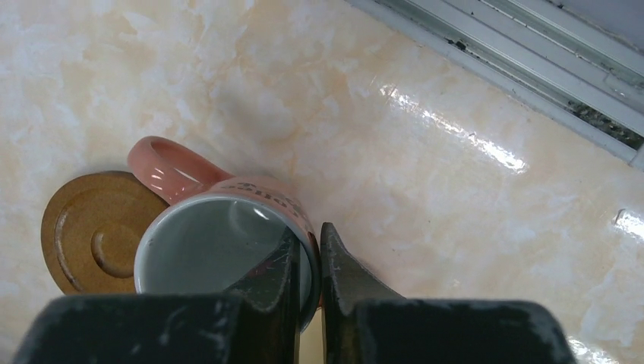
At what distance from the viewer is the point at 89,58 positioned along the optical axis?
20.5 cm

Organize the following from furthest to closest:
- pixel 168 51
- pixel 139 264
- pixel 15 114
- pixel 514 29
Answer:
pixel 15 114, pixel 168 51, pixel 514 29, pixel 139 264

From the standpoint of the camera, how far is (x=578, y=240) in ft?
0.617

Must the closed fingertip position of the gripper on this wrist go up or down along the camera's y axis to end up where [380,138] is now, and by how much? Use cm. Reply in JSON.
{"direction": "up", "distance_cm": 4.7}

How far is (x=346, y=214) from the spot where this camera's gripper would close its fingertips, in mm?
58

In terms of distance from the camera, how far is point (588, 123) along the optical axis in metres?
0.178

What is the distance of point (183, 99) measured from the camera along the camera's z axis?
0.203 m

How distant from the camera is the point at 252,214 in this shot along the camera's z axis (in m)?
0.172

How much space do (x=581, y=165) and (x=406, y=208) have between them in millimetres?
98

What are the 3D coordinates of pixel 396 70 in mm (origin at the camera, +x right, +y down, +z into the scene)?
(41, -64, 183)

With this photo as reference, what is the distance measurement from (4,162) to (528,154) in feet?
1.122

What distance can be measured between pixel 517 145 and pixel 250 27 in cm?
16.6

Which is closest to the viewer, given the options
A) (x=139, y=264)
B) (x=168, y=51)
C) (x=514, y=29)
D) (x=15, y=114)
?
(x=139, y=264)

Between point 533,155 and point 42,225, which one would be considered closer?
point 533,155

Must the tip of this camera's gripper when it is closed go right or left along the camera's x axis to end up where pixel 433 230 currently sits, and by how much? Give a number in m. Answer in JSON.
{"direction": "right", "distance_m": 0.071}

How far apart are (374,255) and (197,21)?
178mm

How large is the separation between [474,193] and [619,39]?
11.3cm

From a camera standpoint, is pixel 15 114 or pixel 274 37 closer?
pixel 274 37

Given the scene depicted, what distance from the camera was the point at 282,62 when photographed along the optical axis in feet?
0.625

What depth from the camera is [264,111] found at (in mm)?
197

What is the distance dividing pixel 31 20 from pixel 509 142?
301 millimetres

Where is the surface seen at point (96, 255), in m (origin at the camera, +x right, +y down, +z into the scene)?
(-0.158, 0.050, 0.227)

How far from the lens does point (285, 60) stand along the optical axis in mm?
190

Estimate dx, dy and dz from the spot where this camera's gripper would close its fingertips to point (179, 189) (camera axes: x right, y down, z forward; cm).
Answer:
(-5.3, -1.8, -1.8)

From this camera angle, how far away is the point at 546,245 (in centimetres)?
19.1

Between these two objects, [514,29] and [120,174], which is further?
[120,174]

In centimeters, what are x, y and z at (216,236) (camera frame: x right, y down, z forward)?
(-5.1, 2.5, 15.8)
